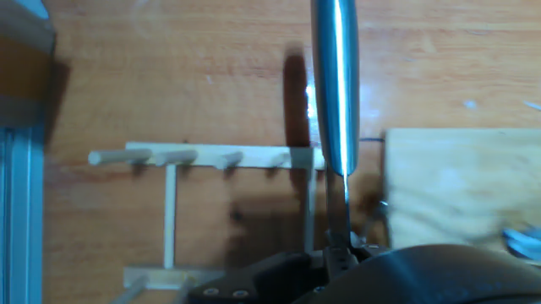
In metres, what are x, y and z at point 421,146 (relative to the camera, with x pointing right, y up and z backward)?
(0.130, 0.006, -0.342)

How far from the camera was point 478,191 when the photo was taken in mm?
340

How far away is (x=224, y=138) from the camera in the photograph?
36.9cm

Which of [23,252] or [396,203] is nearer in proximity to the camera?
[396,203]

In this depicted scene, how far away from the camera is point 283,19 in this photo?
36.2 cm

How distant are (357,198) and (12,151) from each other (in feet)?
1.121

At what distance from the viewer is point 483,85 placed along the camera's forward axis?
35.6cm

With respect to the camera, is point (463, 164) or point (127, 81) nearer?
point (463, 164)

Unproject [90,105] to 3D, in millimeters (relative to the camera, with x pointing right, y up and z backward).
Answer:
(-180, 46, -373)

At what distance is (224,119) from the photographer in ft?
1.208

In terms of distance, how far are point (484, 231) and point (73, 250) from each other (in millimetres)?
389

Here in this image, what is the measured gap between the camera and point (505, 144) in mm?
339

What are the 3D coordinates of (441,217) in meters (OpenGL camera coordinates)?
(0.148, -0.057, -0.343)

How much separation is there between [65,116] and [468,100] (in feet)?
1.264

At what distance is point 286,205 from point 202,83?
143mm

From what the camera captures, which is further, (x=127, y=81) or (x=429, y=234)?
(x=127, y=81)

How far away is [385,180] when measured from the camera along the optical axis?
347 millimetres

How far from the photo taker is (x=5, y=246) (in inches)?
15.13

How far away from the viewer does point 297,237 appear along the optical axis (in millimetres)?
369

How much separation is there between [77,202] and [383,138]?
304 mm

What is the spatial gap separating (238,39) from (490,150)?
25.0cm
